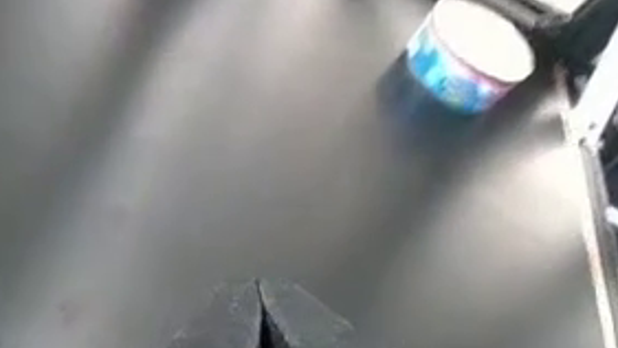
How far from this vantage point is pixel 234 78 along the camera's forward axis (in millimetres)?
448

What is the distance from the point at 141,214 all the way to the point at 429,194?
0.206 m

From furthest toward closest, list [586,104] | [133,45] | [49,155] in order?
[586,104]
[133,45]
[49,155]

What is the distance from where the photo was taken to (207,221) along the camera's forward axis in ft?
1.193

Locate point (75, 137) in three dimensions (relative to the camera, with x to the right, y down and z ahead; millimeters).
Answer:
(-119, -19, 352)

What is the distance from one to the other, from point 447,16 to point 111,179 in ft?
1.023

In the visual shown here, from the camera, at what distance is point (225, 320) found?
0.280 feet

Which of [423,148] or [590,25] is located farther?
[590,25]

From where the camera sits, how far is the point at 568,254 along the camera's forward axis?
516mm

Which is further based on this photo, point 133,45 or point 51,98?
point 133,45

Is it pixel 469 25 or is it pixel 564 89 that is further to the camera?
pixel 564 89

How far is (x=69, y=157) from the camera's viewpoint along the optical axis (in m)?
0.341

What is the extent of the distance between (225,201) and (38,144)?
4.02 inches

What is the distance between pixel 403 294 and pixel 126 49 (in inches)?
8.34

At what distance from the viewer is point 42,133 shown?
1.120ft

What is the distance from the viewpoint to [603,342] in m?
0.473

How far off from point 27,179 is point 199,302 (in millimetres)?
100

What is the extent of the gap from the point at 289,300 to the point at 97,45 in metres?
0.342

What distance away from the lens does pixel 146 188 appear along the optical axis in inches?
13.99

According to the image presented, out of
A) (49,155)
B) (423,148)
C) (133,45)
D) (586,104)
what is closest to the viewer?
(49,155)

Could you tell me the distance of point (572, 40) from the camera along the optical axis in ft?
2.272

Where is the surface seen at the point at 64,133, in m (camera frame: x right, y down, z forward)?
(-0.124, -0.021, 0.349)

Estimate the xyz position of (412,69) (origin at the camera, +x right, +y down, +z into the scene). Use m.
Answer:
(0.076, -0.079, 0.563)
